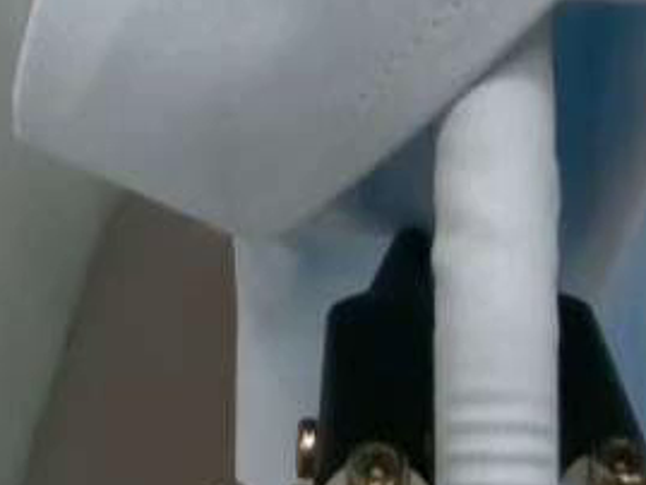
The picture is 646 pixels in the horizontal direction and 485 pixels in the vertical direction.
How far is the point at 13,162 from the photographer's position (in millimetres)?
755

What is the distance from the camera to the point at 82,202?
85.1 cm

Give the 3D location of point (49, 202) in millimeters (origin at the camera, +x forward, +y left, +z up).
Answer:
(800, 274, 29)

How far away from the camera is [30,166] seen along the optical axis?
2.554 ft

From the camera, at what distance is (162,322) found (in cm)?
77.2

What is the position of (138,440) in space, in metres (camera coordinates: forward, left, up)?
(0.704, 0.165, -0.134)

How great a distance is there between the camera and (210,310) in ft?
2.503

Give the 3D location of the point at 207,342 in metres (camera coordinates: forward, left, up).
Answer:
(0.741, 0.108, -0.071)

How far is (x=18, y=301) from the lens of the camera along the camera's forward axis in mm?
744

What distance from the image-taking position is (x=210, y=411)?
2.285ft

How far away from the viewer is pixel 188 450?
67.8cm

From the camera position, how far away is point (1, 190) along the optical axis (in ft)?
2.428
